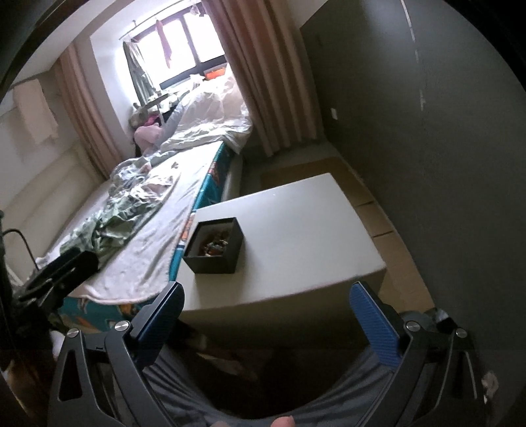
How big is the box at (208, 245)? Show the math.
True span ≈ 12.1 cm
Opposite edges: (187, 245), (241, 245)
Apparent span = 241 − 187 = 54 px
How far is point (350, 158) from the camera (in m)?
1.293
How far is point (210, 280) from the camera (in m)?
0.405
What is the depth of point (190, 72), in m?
2.043
